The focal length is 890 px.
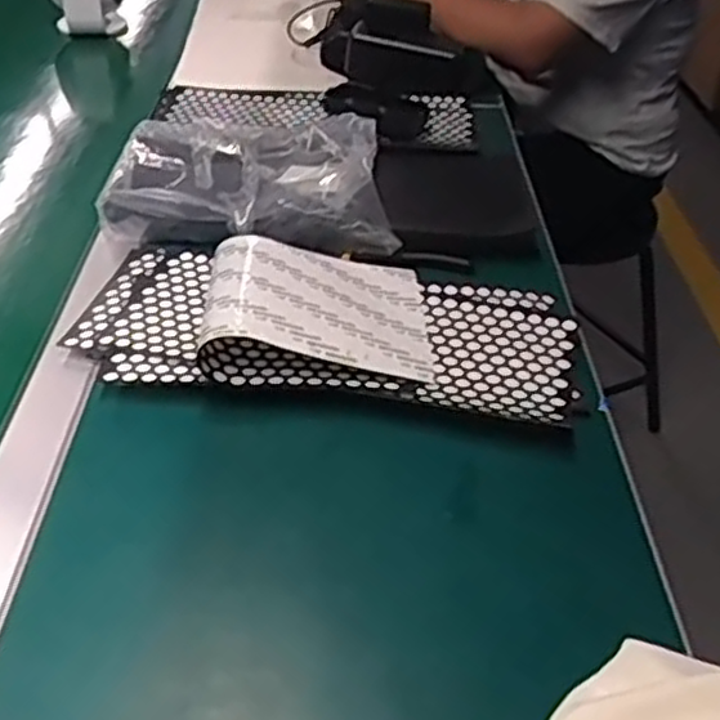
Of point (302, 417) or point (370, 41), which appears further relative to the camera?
point (370, 41)

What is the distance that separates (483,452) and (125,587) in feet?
0.72

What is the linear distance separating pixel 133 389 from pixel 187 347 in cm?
5.0

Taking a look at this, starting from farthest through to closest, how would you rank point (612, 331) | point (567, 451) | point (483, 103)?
point (612, 331) → point (483, 103) → point (567, 451)

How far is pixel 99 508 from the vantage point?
505 millimetres

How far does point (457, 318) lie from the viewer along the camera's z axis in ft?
2.13

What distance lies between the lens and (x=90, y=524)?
0.50 meters

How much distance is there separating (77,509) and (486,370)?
27.9 cm

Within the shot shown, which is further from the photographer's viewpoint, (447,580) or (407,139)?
(407,139)

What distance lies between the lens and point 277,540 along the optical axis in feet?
1.61

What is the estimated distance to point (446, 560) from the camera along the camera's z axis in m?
0.49

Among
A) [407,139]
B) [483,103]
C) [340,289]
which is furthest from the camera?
[483,103]

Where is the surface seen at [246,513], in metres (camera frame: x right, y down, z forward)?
(-0.064, 0.087, 0.506)

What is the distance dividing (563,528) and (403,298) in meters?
0.22

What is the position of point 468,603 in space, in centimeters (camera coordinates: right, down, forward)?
(5.8, 13.0, 47.9)

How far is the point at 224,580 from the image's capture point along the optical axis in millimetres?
471

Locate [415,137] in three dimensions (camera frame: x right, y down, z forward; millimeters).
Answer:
(55, -222, 880)

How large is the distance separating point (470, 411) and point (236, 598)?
194 mm

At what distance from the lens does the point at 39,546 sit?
1.601 feet

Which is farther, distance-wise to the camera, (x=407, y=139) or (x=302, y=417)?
(x=407, y=139)

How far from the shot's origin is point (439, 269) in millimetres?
728

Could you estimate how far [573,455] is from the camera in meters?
0.55

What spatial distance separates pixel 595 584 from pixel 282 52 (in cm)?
83.0
